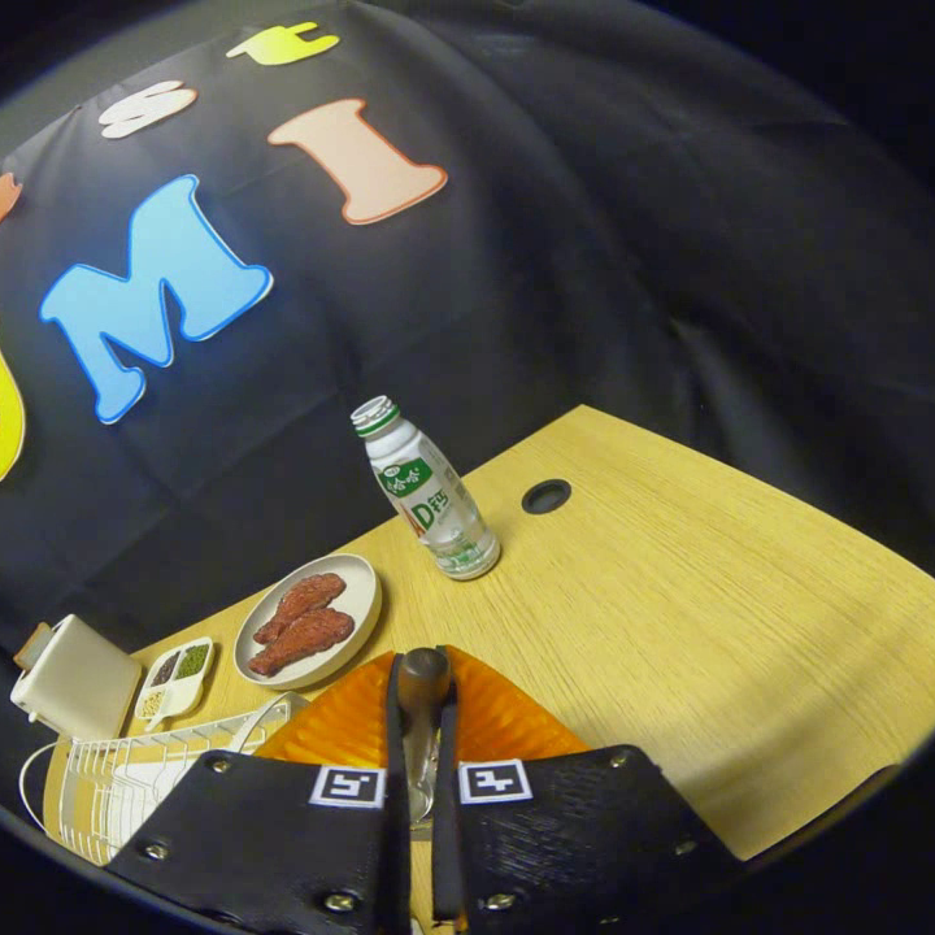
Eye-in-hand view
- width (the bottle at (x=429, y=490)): 6.0cm
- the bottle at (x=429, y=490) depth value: 33.2cm
